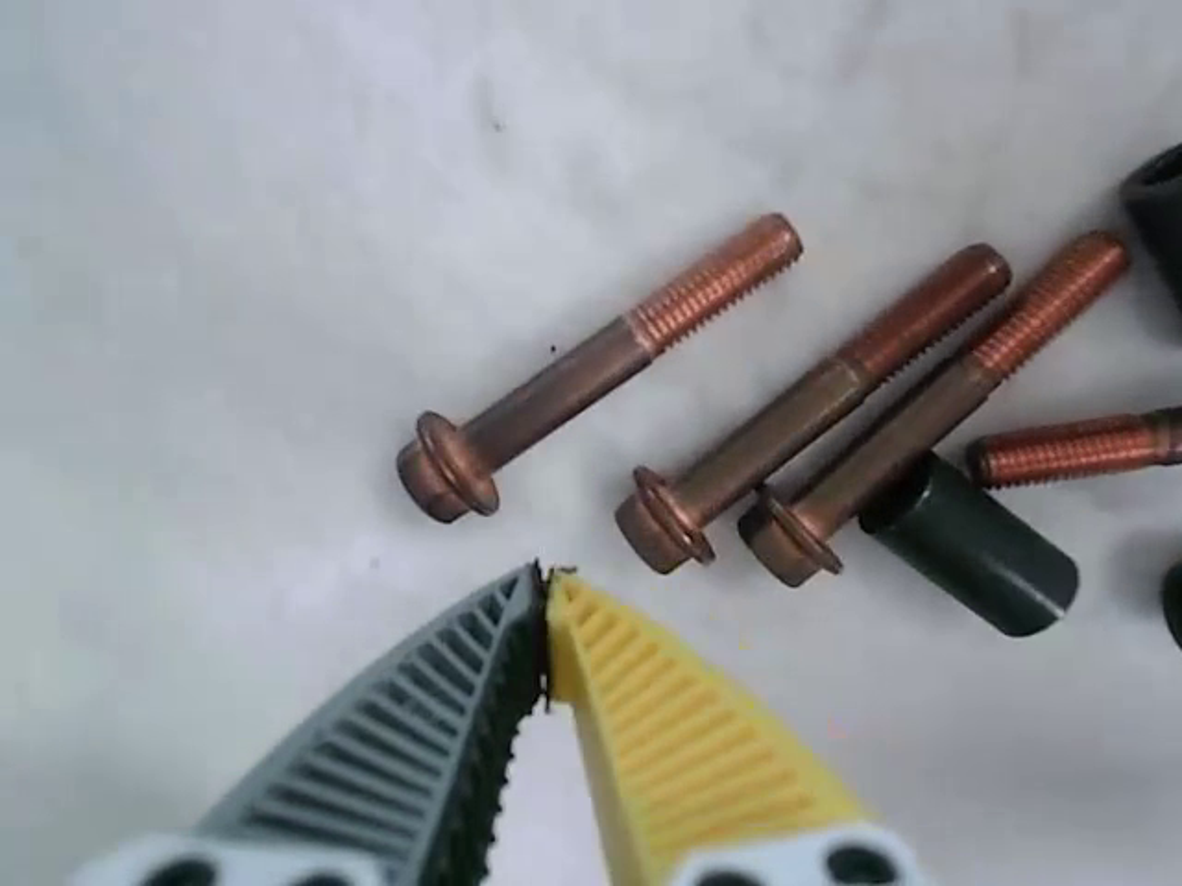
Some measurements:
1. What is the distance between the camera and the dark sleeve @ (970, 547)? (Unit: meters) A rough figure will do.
0.14 m
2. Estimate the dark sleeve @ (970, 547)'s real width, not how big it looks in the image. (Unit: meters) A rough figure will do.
0.02 m
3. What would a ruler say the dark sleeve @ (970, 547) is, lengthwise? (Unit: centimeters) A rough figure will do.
4 cm
